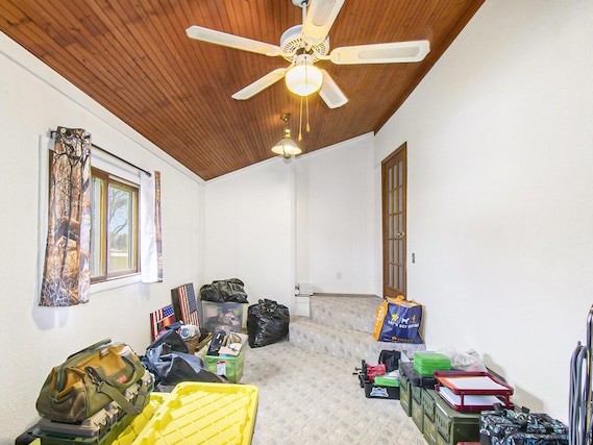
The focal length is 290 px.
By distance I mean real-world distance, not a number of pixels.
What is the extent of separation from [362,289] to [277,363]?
198cm

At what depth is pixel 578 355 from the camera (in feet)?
3.76

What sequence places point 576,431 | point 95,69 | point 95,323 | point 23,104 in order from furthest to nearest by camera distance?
point 95,323 → point 95,69 → point 23,104 → point 576,431

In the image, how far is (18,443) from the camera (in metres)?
1.22

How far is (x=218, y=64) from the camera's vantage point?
81.2 inches

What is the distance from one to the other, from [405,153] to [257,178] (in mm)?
2296

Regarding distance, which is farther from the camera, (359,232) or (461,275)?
(359,232)

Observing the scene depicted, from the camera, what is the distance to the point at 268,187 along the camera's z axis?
475 cm

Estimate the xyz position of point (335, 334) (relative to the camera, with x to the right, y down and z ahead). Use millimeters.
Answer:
(458, 1345, 3556)

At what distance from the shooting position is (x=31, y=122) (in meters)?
1.50

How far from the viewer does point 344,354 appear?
343cm

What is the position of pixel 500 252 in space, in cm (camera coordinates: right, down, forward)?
(126, 19, 188)

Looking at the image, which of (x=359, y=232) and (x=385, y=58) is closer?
(x=385, y=58)

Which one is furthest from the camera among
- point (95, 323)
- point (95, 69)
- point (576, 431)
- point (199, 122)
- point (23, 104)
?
point (199, 122)

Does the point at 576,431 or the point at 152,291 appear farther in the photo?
the point at 152,291

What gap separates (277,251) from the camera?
4.68m

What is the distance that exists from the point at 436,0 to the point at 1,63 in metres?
2.52

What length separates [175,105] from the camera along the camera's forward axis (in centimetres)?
240

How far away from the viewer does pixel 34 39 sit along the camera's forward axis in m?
1.38

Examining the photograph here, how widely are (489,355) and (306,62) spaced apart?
2210mm

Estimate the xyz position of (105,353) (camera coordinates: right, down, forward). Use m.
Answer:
(-0.95, 0.65, 1.41)

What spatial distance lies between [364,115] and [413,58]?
2221mm

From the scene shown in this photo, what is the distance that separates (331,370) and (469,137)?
8.35 feet
